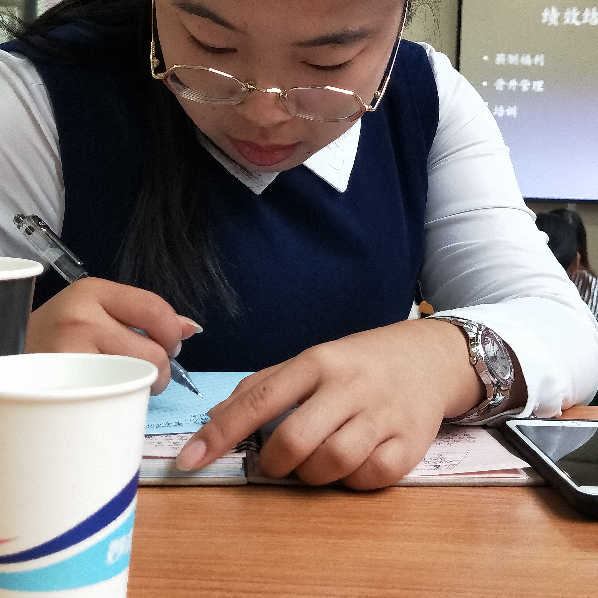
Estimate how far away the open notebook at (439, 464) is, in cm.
50.8
